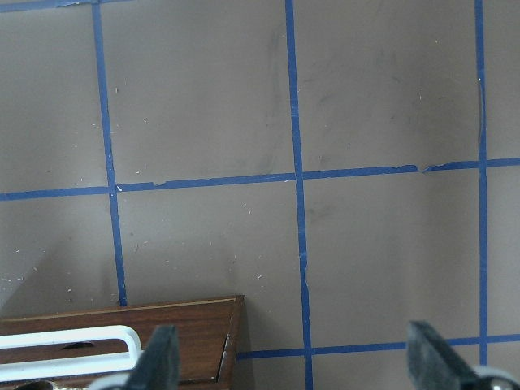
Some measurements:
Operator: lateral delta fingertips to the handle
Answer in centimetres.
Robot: left 14.9
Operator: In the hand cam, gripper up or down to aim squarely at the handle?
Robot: down
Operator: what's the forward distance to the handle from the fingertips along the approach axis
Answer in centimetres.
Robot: 19.7
